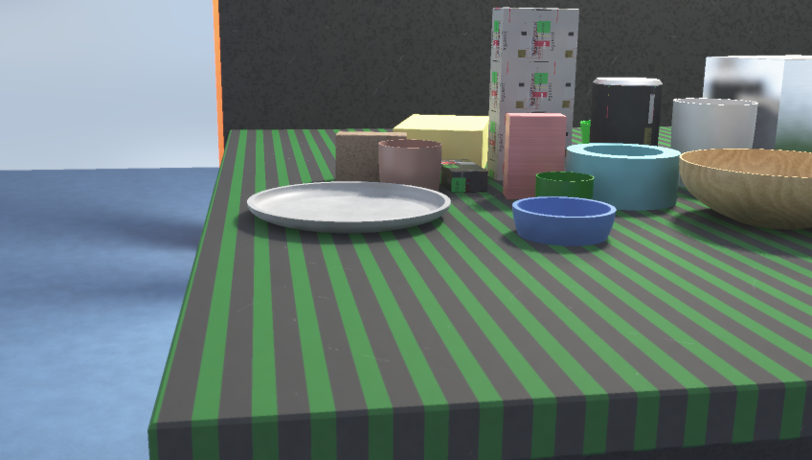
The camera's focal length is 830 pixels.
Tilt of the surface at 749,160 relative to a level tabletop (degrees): 80 degrees
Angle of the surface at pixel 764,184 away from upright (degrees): 5 degrees
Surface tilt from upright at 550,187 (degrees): 1 degree
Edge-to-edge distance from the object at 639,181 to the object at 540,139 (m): 0.005 m
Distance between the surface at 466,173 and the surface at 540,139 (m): 0.085 m
